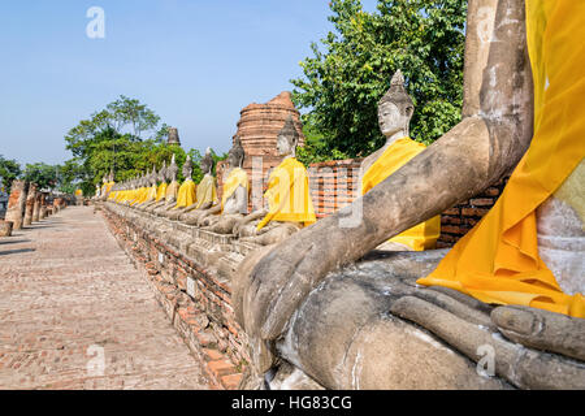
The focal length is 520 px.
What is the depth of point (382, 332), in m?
2.576
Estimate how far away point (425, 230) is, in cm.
422.8
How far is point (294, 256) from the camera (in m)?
2.922
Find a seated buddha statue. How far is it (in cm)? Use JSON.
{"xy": [395, 160], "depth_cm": 455.2}
